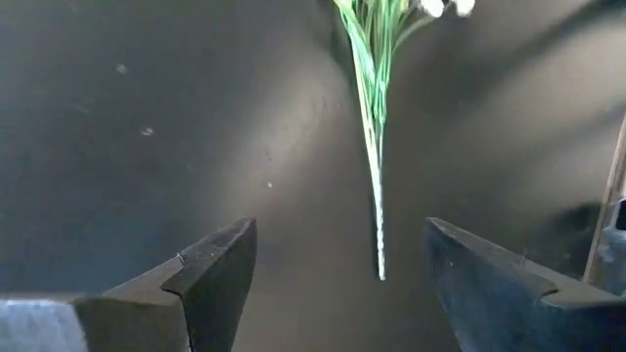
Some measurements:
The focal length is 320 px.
[request] If I'm looking through this camera, how far away is the surface at (375, 36)? Use inches. Digits only.
[reply] 10.3
[request] What's the distance between the surface at (599, 129) and the surface at (165, 247)? Use inches. Digits only.
[reply] 17.8
[request] So how far away from us is the surface at (599, 129) in this picture? Use inches. Digits only.
[reply] 13.9
[request] depth of the surface at (55, 229)
Use inches. Digits only.
[reply] 6.8
[request] how far away is the surface at (423, 293) from the camera in this shot
Use inches. Digits only.
[reply] 9.7
[request] What's the depth to the surface at (165, 247)? Use inches. Digits only.
[reply] 7.5
[request] Let me know the depth of the surface at (498, 161). Use inches. Digits only.
[reply] 11.6
